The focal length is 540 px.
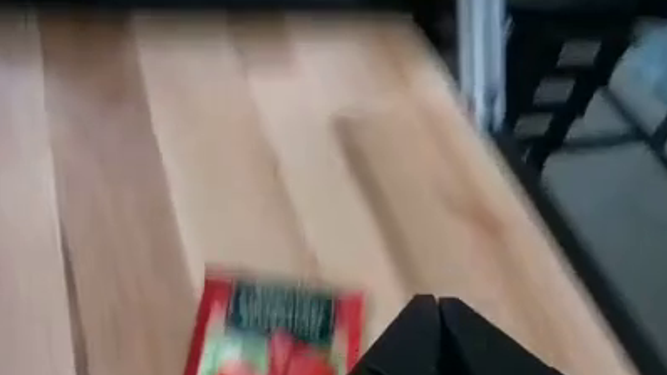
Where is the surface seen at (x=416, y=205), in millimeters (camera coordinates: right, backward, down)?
(44, -281, 9)

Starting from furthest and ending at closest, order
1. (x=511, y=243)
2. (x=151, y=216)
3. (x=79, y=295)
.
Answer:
(x=511, y=243) > (x=151, y=216) > (x=79, y=295)

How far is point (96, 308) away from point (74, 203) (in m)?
0.052

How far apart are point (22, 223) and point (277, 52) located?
0.558 ft

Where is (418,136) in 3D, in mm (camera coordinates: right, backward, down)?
(50, -317, -29)

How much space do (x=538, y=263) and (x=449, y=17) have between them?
0.203 metres

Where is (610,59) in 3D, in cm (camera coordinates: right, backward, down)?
(25.5, -48.3, -11.8)

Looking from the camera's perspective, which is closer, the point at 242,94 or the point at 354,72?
the point at 242,94

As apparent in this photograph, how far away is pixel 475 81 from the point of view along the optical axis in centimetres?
34.3

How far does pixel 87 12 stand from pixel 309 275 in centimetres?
20.1

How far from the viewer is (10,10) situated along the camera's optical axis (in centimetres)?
31.1

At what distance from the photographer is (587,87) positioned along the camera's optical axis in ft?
1.642

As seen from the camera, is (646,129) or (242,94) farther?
(646,129)

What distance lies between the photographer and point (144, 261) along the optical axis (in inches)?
9.05

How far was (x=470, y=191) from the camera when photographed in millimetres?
296

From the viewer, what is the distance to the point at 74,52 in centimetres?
30.2

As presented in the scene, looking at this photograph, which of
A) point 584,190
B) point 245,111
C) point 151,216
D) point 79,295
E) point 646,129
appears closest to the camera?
point 79,295

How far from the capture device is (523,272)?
10.47 inches

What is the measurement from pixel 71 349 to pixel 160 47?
179 millimetres

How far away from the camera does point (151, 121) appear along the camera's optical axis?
28.1 centimetres

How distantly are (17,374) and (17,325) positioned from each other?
19 millimetres

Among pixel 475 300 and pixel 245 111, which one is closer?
pixel 475 300

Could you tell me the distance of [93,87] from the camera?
0.946 feet
